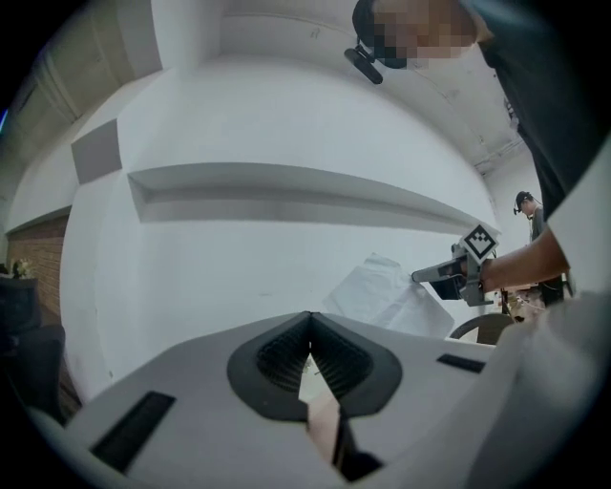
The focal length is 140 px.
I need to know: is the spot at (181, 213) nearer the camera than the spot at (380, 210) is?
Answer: yep
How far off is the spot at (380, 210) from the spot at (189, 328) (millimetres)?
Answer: 1058
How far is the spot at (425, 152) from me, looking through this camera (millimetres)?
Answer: 888
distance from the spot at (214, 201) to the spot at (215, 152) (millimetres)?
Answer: 204
